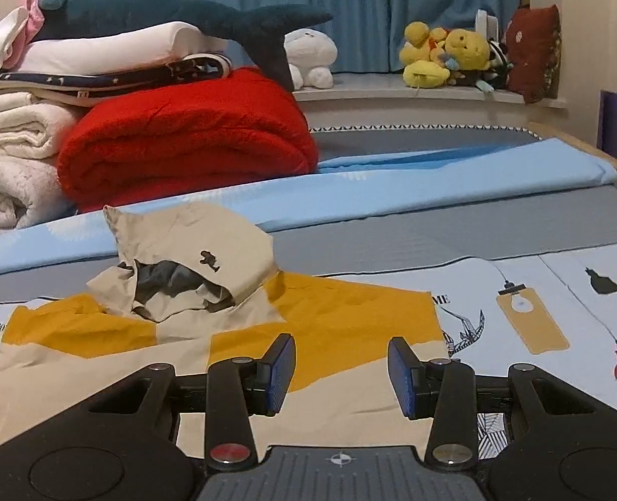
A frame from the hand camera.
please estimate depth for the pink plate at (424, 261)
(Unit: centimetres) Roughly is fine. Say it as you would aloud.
pink plate not visible

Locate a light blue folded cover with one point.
(395, 184)

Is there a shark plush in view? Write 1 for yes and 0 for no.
1

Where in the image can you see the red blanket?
(185, 139)

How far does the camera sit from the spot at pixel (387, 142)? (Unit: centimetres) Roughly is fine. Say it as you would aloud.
one hundred one centimetres

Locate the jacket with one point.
(346, 315)

